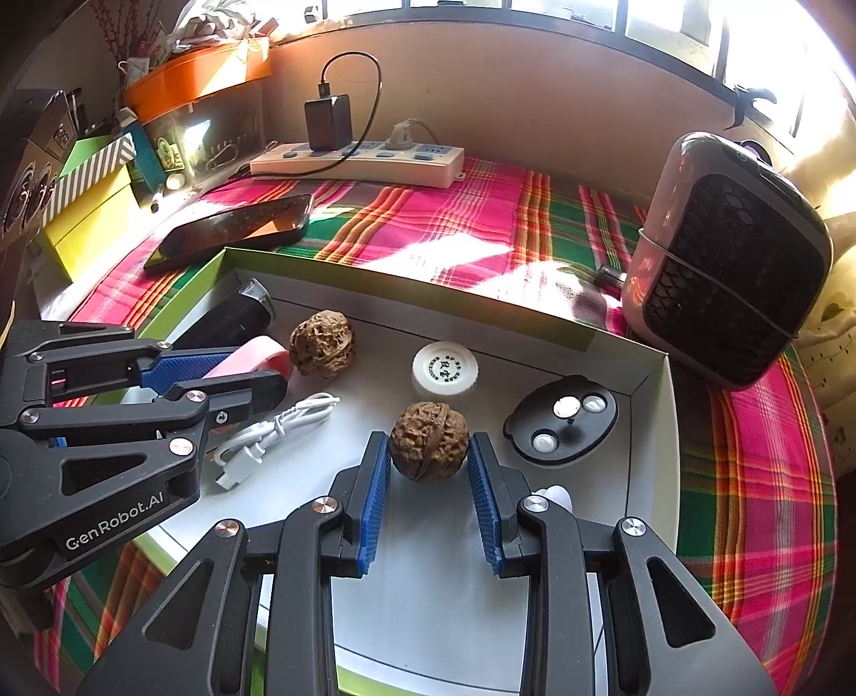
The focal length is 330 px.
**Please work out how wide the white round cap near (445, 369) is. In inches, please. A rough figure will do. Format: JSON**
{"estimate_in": 1}

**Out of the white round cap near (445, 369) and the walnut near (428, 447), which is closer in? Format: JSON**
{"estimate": "walnut"}

